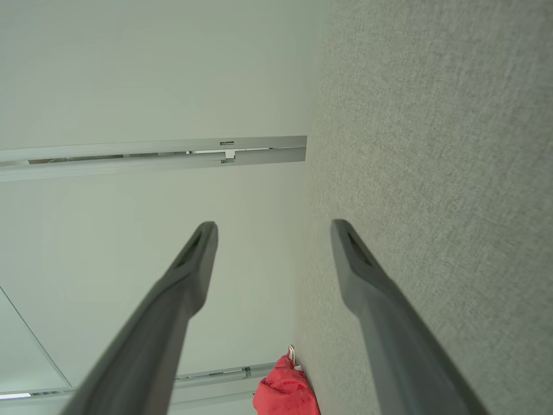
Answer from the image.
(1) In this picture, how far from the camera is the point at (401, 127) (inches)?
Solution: 7.2 in
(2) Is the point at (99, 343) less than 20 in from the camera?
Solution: no
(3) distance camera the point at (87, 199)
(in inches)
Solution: 29.7 in
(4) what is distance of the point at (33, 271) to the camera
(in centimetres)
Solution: 84.4 cm
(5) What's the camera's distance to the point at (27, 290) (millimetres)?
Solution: 874 mm
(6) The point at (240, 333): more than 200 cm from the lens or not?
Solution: no
